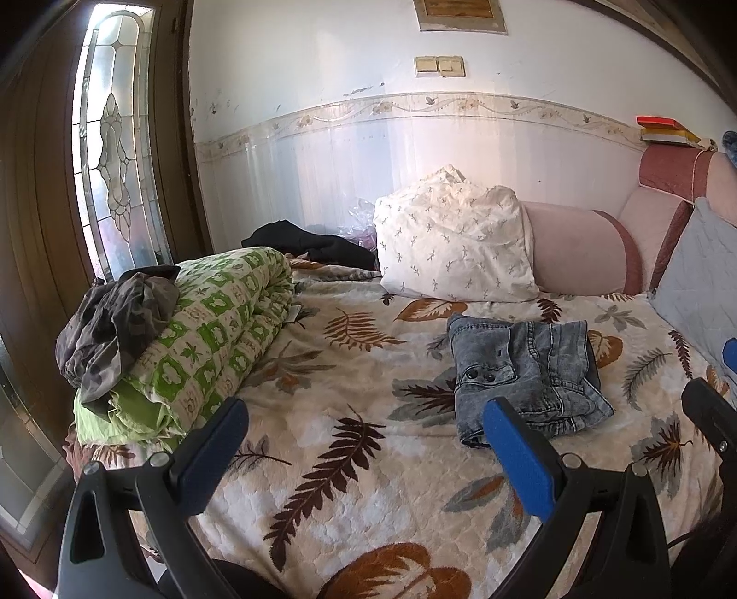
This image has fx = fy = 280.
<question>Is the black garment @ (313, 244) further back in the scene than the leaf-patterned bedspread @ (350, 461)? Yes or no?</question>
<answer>Yes</answer>
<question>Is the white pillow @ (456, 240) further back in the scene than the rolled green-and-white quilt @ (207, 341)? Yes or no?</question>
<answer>Yes</answer>
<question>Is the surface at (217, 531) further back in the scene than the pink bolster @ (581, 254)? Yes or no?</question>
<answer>No</answer>
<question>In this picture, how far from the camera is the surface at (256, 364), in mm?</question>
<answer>444 millimetres, roughly.</answer>
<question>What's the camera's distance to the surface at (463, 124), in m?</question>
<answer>That's 0.735 metres.</answer>
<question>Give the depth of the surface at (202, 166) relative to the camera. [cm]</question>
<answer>I'd say 96.6 centimetres.</answer>
